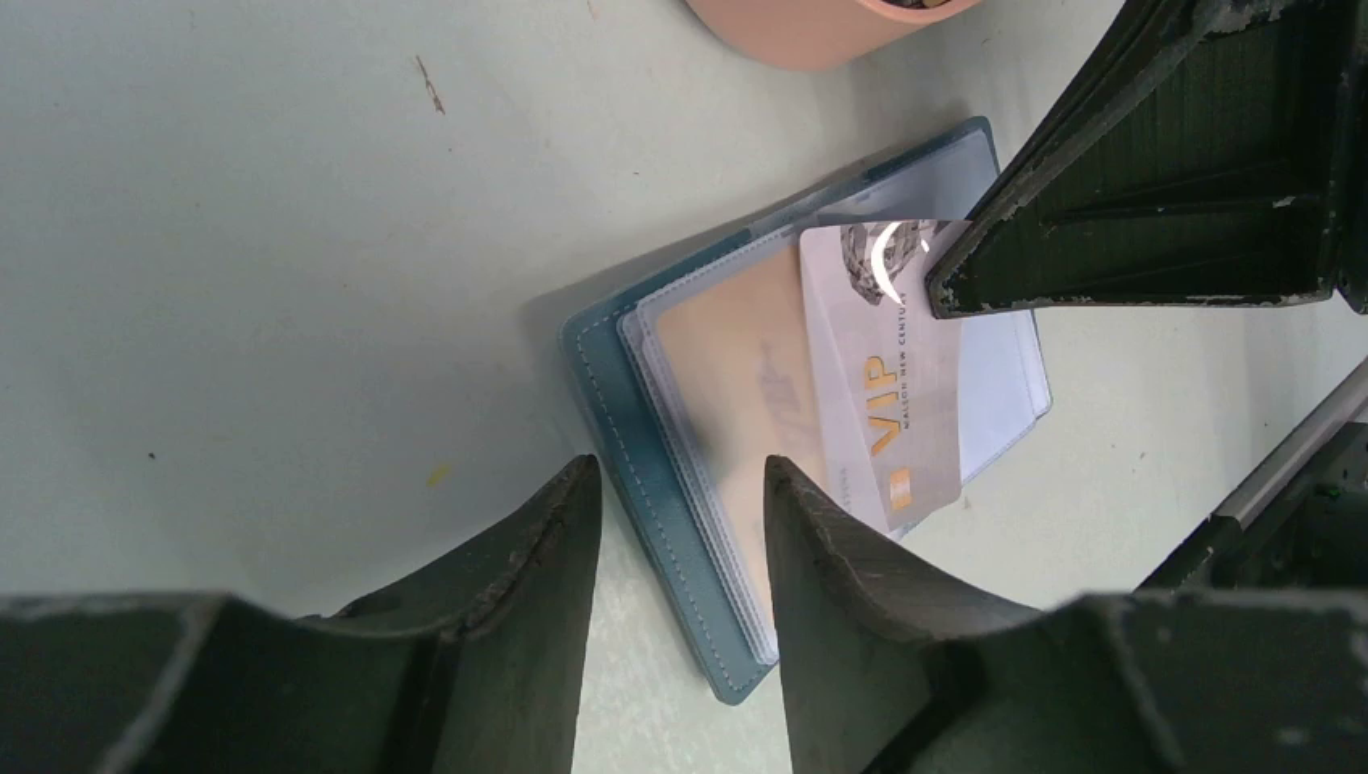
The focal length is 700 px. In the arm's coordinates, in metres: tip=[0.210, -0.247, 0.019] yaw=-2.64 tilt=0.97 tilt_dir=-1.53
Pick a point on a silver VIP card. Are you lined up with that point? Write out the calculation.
Silver VIP card: at (880, 405)
Spot straight below the gripper: (669, 469)
Offset right in the picture ≈ 0.063 m
Offset up in the picture ≈ 0.011 m
Picture right, in the arm's axes = (cos(yaw), sin(yaw)) = (cos(-2.64), sin(-2.64)) = (-0.877, -0.481)
Picture up, in the arm's axes = (-sin(yaw), cos(yaw)) = (0.481, -0.877)
Move = offset right × picture right + offset up × picture up = 0.063 × (-0.877, -0.481) + 0.011 × (0.481, -0.877) = (-0.050, -0.040) m
Target = tip + move = (0.210, -0.247) + (-0.050, -0.040) = (0.160, -0.287) m
Length of the move = √((-0.050)² + (-0.040)²) = 0.064 m
Lined up (within 0.02 m)? 0.064 ≥ 0.02, so no
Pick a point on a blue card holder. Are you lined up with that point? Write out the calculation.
Blue card holder: at (602, 395)
Spot straight below the gripper: (669, 469)
Offset right in the picture ≈ -0.016 m
Offset up in the picture ≈ 0.017 m
Picture right, in the arm's axes = (cos(yaw), sin(yaw)) = (cos(-2.64), sin(-2.64)) = (-0.877, -0.481)
Picture up, in the arm's axes = (-sin(yaw), cos(yaw)) = (0.481, -0.877)
Move = offset right × picture right + offset up × picture up = -0.016 × (-0.877, -0.481) + 0.017 × (0.481, -0.877) = (0.022, -0.007) m
Target = tip + move = (0.210, -0.247) + (0.022, -0.007) = (0.232, -0.254) m
Length of the move = √(0.022² + (-0.007)²) = 0.023 m
Lined up (within 0.02 m)? 0.023 ≥ 0.02, so no
